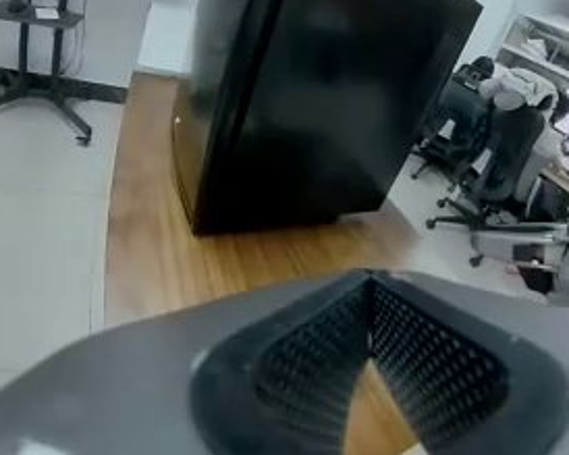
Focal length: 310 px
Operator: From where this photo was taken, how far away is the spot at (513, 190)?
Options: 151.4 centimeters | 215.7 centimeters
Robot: 151.4 centimeters
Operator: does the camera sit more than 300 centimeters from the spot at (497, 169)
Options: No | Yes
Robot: No
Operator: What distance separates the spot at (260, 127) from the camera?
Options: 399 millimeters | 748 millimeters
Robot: 399 millimeters
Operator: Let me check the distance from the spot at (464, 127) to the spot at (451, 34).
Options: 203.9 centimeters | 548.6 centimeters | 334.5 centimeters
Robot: 203.9 centimeters
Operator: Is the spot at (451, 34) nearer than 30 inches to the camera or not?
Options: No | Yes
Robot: Yes
